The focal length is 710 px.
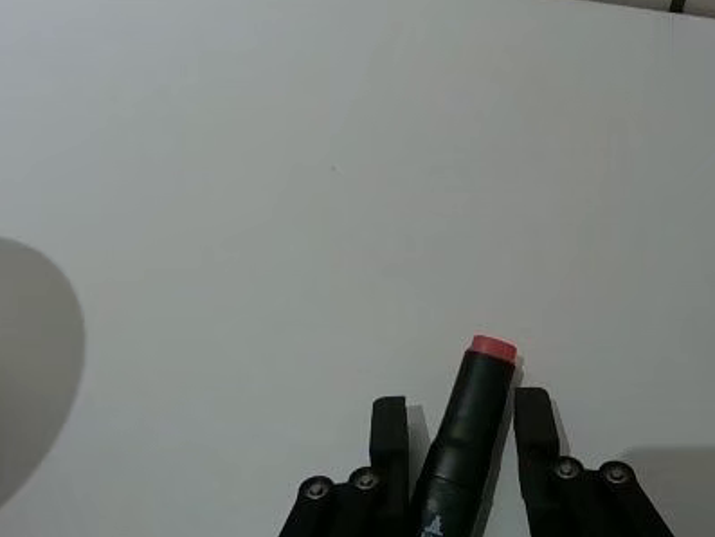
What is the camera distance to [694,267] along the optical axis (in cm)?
18.7

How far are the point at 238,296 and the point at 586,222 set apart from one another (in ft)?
0.33

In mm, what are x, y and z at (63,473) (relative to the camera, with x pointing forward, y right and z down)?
(193, -74, 52)

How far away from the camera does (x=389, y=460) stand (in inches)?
6.25

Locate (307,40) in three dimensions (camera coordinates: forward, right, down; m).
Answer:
(0.237, -0.017, -0.077)

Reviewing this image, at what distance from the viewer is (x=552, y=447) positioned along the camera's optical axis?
0.515ft

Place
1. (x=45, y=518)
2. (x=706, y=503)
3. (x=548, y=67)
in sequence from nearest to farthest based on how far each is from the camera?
1. (x=706, y=503)
2. (x=45, y=518)
3. (x=548, y=67)

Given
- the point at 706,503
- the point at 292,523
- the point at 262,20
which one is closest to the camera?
the point at 292,523

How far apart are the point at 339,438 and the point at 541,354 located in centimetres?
5.7

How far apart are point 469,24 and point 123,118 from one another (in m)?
0.12

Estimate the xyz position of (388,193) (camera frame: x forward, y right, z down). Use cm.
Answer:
(21.1, 0.9, -2.2)

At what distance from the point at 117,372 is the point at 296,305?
0.05 metres

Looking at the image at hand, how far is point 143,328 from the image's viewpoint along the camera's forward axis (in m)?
0.21

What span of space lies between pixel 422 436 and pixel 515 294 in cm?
4.6

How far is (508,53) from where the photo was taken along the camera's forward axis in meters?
0.22

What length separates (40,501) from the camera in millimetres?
192

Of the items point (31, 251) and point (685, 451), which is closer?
point (685, 451)

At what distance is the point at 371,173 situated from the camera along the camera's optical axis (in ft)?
0.70

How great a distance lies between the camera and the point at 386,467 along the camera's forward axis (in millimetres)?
158

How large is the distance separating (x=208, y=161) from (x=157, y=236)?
0.03 meters

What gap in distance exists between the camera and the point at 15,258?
22.4 cm

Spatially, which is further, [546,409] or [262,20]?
[262,20]

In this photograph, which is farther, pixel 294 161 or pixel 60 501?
pixel 294 161
